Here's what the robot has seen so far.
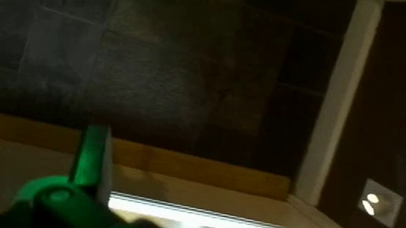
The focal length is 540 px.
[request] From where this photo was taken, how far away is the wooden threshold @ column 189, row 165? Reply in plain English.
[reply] I'd estimate 1268 millimeters.
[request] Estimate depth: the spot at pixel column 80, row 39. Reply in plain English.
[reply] It's about 1150 millimeters away.
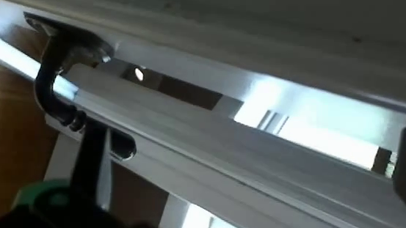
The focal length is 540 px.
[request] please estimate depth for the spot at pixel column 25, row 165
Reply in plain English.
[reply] It's about 1424 millimeters away.
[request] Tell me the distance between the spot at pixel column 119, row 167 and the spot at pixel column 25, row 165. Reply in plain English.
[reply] That's roughly 272 millimeters.
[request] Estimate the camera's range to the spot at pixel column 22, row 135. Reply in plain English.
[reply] Close to 1385 millimeters.
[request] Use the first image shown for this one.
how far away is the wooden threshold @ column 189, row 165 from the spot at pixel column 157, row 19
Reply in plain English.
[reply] 347 millimeters or so.
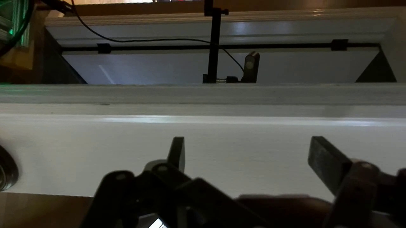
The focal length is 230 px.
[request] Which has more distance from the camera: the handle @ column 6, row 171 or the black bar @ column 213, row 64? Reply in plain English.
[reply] The black bar is deeper.
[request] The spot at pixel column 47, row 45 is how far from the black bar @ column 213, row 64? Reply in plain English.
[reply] Straight line: 1278 millimeters.
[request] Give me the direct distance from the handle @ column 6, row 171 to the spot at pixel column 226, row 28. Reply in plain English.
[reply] Around 1351 millimeters.
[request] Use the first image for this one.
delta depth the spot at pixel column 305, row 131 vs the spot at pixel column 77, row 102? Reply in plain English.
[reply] Estimated 202 millimeters.
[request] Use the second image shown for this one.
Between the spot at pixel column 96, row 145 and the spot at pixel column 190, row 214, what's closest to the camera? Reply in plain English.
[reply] The spot at pixel column 96, row 145, by the look of it.
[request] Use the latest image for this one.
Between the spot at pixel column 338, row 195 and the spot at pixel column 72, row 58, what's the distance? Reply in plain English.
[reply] 1810 millimeters
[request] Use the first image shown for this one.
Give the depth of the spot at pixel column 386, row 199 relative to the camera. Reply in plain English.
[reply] The depth is 1110 millimeters.
